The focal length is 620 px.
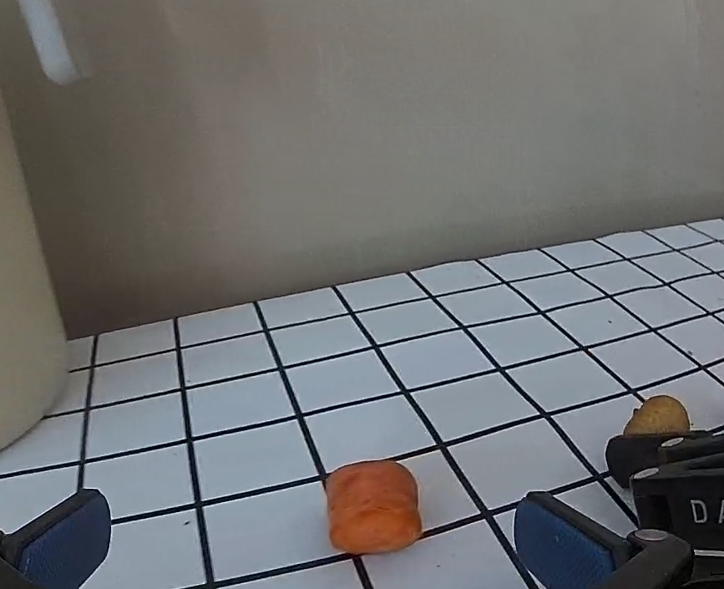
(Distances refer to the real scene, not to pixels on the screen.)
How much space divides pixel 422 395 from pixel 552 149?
0.231 m

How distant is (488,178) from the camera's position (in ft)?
1.336

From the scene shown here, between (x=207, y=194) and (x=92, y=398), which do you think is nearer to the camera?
(x=92, y=398)

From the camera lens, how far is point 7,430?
0.239 m

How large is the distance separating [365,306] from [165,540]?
183 mm

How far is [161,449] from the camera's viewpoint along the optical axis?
242 millimetres

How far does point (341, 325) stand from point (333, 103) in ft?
0.438

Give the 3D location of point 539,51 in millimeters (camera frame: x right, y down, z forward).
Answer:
(119, -163, 384)

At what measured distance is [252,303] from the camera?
0.359 metres

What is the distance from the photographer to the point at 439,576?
0.587ft

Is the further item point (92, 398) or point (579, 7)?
point (579, 7)

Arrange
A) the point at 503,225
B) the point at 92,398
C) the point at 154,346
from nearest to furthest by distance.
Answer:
the point at 92,398 → the point at 154,346 → the point at 503,225

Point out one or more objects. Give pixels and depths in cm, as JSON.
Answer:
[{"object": "orange carrot chunk", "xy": [375, 507], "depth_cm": 17.9}, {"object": "potato", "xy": [657, 416], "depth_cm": 21.3}]

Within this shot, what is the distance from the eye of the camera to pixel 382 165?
0.383 metres

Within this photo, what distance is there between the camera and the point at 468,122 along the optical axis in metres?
0.388

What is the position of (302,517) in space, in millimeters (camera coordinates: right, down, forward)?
(-20, 77, 206)

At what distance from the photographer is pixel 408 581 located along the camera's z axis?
178 mm

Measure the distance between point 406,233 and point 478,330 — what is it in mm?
110
